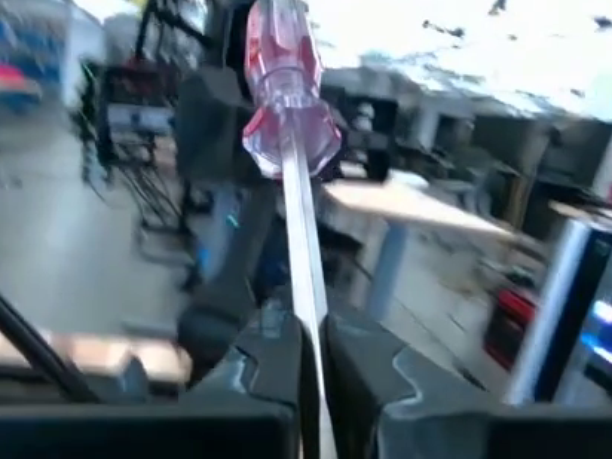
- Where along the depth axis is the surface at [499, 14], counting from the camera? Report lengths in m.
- 4.661 meters or so.
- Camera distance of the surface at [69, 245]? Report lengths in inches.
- 111.0 inches from the camera.
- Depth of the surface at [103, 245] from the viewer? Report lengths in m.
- Depth: 2.971 meters.
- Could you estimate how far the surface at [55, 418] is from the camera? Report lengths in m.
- 0.033 meters, roughly.
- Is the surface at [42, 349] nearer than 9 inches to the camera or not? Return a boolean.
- false
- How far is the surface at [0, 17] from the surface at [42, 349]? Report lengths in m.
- Best guess: 4.660 meters.
